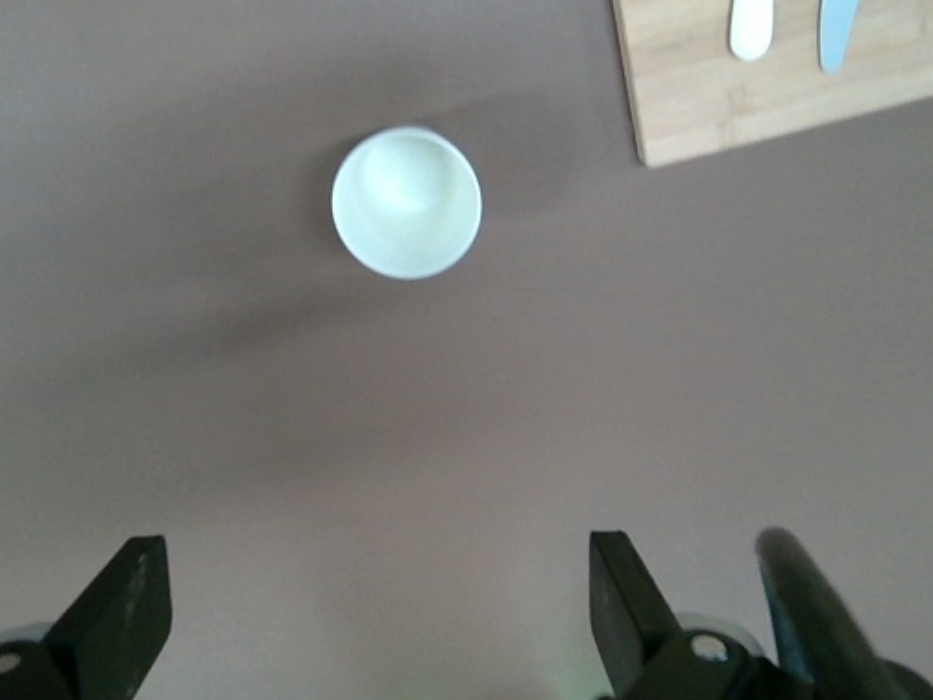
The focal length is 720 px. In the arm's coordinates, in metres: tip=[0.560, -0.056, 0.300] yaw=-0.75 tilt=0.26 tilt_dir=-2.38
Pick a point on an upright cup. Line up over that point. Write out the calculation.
Upright cup: pixel (407, 202)
Spot straight below the gripper: (409, 204)
Offset right in the image: about -0.002 m
Offset up in the image: about 0.001 m
Image right, in the arm's axes = (cos(yaw), sin(yaw)) = (cos(-0.75), sin(-0.75)) = (0.732, -0.682)
Image up, in the arm's axes = (-sin(yaw), cos(yaw)) = (0.682, 0.732)
Move = offset right * image right + offset up * image up = -0.002 * (0.732, -0.682) + 0.001 * (0.682, 0.732) = (-0.001, 0.002) m
Goal = tip + move = (0.560, -0.056) + (-0.001, 0.002) = (0.559, -0.054) m
Length of the move = sqrt((-0.001)^2 + 0.002^2) = 0.002 m
Lined up before moving (within 0.02 m)? 0.002 < 0.02, so yes
